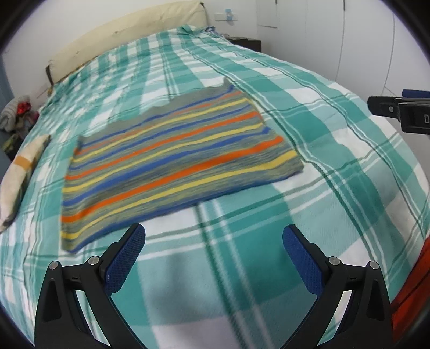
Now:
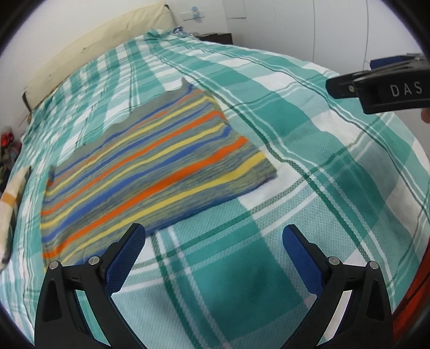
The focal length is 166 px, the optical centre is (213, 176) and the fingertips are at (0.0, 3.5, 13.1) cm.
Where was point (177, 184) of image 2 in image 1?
[223, 165]
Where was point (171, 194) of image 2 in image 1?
[217, 172]
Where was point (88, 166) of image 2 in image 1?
[126, 140]
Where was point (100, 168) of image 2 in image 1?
[141, 143]
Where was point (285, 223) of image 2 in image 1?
[307, 208]
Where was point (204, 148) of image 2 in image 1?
[247, 139]
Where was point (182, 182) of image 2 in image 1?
[228, 164]
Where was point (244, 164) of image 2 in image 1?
[279, 158]
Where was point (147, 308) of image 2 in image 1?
[184, 273]
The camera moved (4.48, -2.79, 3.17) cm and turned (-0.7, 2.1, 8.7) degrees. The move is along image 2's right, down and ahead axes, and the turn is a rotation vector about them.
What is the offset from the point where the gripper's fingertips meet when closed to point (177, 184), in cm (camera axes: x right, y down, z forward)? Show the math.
Match in image 1: (223, 165)
Lens distortion: small
Without the rotation = (223, 165) rotated by (0.7, -2.1, -8.7) degrees = (215, 162)
Parallax in x = 215 - 177 = 38 px
Pixels from centre = 215 - 213 = 2 px
Depth = (focal length × move right - pixels from centre × move ahead) / parallax = (166 × 4.48 - 2 × 3.17) / 38 = (743.68 - 6.34) / 38 = 737.34 / 38 = 19.4 cm
Right of the camera = (x - centre x) × depth / focal length = (177 - 213) × 19.4 / 166 = -4.2 cm
Down from the camera = (y - centre y) × depth / focal length = (184 - 176) × 19.4 / 166 = 0.9 cm
Offset = (right, down, depth) - fingertips = (-4.2, 0.9, 19.4) - (0.0, 3.5, 13.1) = (-4.2, -2.6, 6.3) cm
Between the fingers? no
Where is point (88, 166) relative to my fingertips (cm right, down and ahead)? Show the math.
Match in image 1: (126, 140)
Lens distortion: too large to triangulate
Depth ≈ 23.0 cm
Right of the camera ≈ -22.0 cm
Down from the camera ≈ -1.8 cm
Offset = (right, down, depth) - fingertips = (-22.0, -1.8, 23.0) - (0.0, 3.5, 13.1) = (-22.0, -5.3, 9.9) cm
Between the fingers? no
